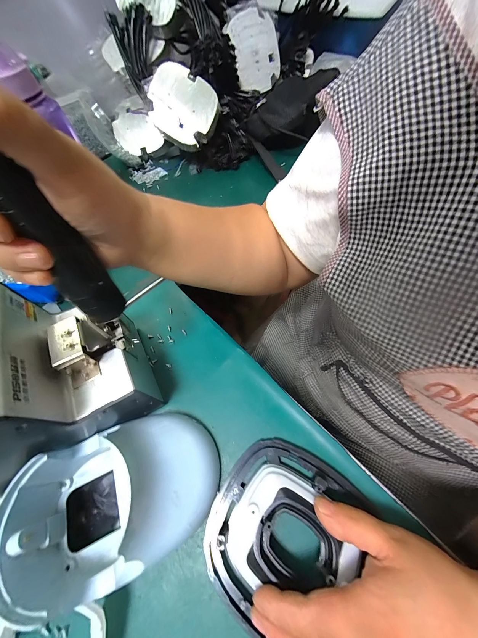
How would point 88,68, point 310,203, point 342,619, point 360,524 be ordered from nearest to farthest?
point 342,619
point 360,524
point 310,203
point 88,68

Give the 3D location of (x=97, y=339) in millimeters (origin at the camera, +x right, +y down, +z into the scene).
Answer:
(-135, 20, 216)

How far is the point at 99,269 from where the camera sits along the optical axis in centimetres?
17.4

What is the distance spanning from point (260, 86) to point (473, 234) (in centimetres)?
63.6

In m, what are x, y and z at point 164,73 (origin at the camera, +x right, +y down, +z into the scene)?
(-0.143, -0.470, 0.433)

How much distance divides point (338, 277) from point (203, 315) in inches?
7.24

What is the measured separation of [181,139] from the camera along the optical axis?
1.505 feet

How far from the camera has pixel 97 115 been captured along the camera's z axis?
46.6cm

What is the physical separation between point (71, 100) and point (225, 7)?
38.7cm

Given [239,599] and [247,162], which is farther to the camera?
[247,162]

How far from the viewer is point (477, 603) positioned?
140 mm

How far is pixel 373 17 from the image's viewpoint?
516 mm

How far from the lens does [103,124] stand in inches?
18.16

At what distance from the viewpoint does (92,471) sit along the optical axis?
223 mm

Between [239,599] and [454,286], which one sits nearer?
[454,286]

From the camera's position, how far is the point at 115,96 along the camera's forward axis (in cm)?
53.0

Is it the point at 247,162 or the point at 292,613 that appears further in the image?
the point at 247,162

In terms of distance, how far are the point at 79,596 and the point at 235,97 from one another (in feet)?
2.60

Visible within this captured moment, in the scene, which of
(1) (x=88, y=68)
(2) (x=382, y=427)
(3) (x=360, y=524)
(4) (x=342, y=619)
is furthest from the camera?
(1) (x=88, y=68)

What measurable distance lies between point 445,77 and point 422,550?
0.32 metres

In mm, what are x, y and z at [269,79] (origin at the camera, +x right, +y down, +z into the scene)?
(73, -568, 536)

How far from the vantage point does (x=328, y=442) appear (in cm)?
24.2

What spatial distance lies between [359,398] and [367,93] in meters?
0.32
